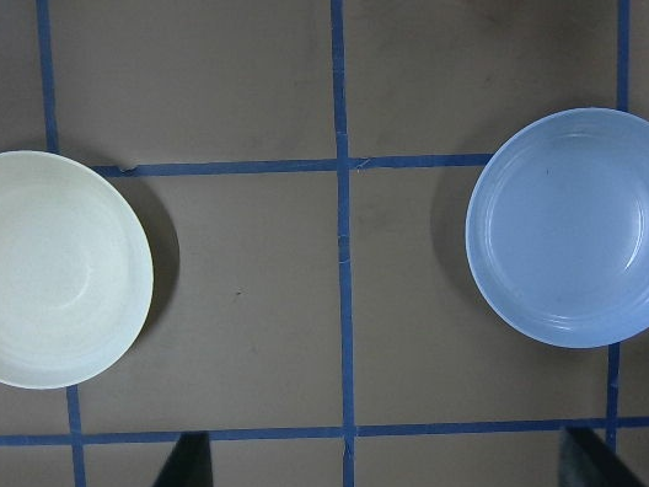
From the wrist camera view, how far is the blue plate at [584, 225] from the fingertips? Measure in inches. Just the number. 15.5
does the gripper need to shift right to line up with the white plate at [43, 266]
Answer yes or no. No
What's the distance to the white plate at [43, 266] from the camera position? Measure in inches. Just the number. 19.5
